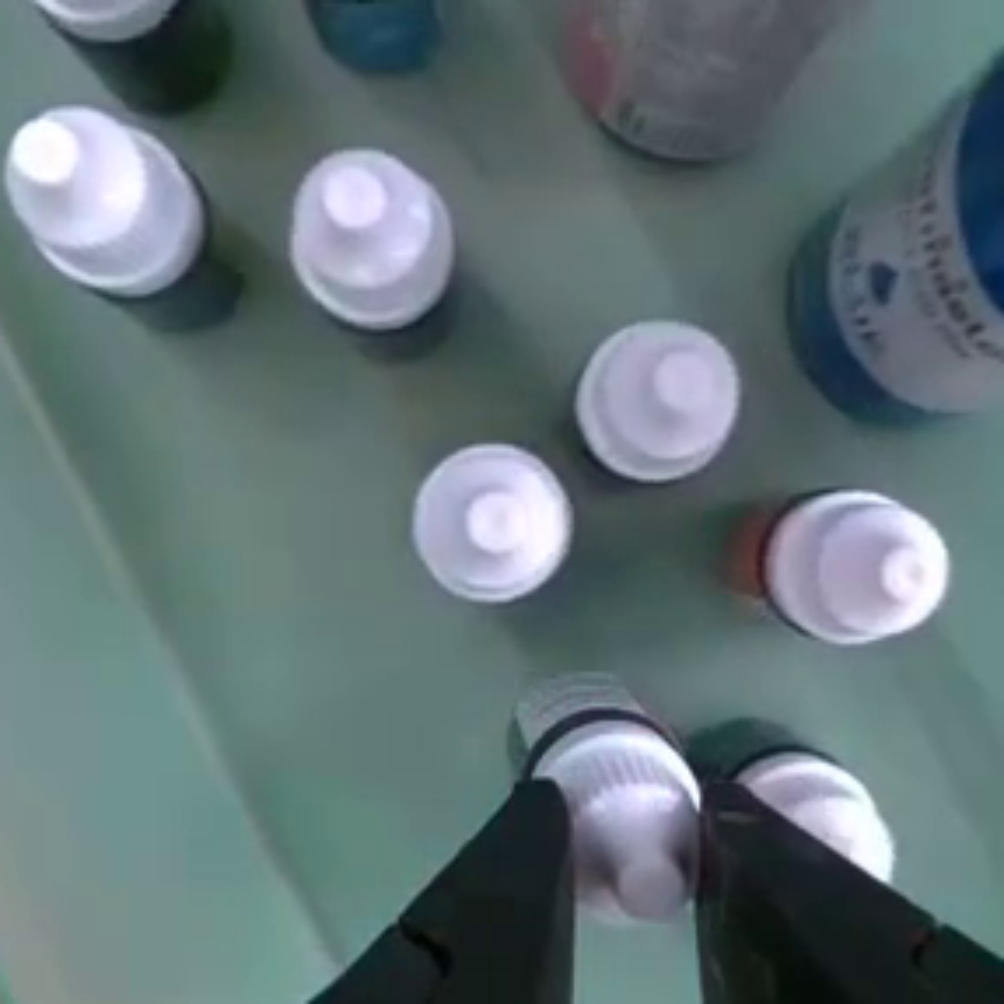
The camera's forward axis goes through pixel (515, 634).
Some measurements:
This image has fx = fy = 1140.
Prompt: What translation vector, in cm, points from the camera to the small white-capped bottle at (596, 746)? Axes: x right, y down, z forward.
Response: (0.7, 1.2, 12.0)

